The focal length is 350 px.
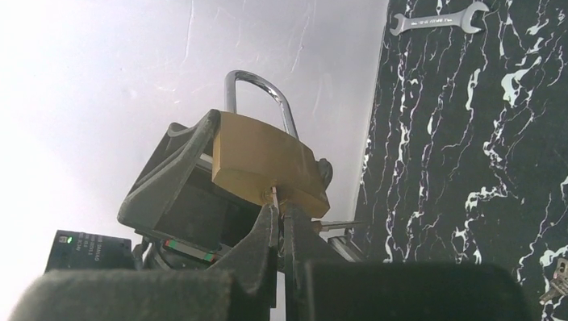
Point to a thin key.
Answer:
(274, 197)

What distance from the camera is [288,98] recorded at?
0.65 meters

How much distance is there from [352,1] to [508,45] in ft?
1.03

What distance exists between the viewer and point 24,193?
21.31 inches

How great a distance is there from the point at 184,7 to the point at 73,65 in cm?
18.4

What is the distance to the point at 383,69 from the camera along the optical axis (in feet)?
2.00

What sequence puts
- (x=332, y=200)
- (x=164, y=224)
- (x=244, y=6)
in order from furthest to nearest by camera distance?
(x=332, y=200) > (x=244, y=6) > (x=164, y=224)

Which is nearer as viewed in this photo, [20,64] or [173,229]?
[173,229]

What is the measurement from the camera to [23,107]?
1.662ft

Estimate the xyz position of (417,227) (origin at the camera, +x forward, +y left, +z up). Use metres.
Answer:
(0.546, -0.211, -0.106)

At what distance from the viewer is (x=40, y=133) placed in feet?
1.72

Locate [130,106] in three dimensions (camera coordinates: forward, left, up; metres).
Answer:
(0.559, 0.244, 0.087)

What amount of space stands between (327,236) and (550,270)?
482mm

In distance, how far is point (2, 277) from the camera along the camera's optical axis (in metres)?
0.57

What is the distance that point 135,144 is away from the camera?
58.2 centimetres

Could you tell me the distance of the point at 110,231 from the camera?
0.61m

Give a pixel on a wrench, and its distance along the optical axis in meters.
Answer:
[439,21], 0.490 meters

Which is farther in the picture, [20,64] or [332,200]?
[332,200]

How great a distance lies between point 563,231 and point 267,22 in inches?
19.77
